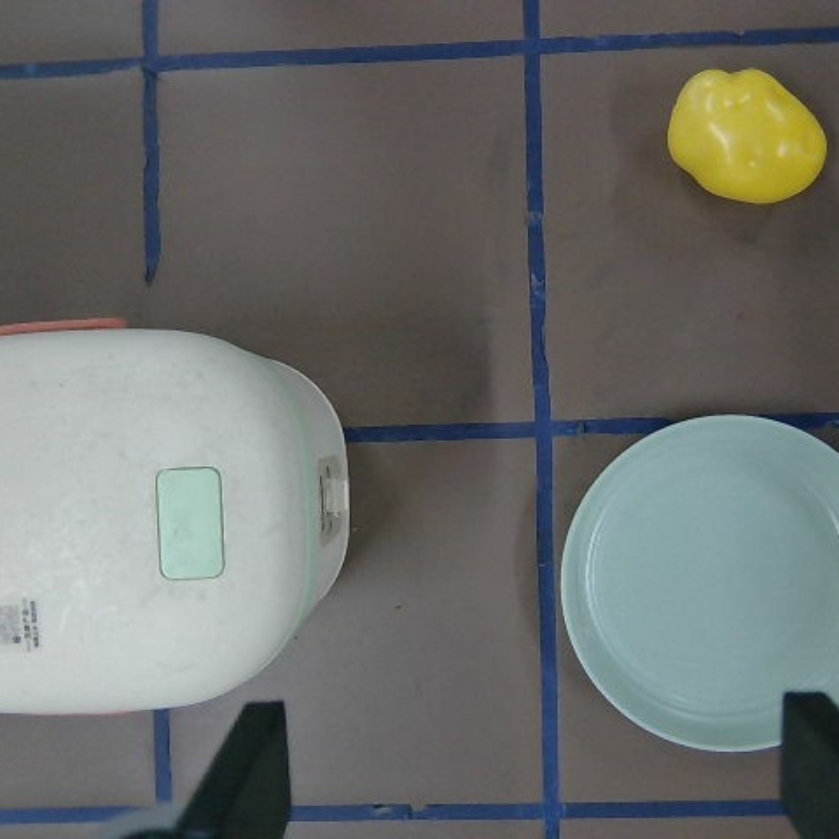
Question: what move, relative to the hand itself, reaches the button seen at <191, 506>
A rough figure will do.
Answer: Left: 12 centimeters / up: 0 centimeters / forward: 17 centimeters.

